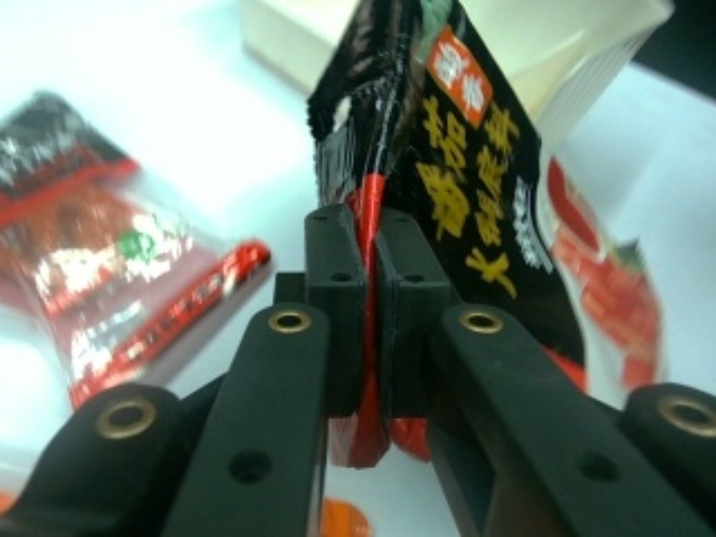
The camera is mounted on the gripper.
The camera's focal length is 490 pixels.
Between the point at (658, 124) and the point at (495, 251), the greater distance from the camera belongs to the point at (658, 124).
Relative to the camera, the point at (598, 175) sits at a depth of 13.0 in.
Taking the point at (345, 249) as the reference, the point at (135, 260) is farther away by 4.2 in.
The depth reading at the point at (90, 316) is 7.2 in.
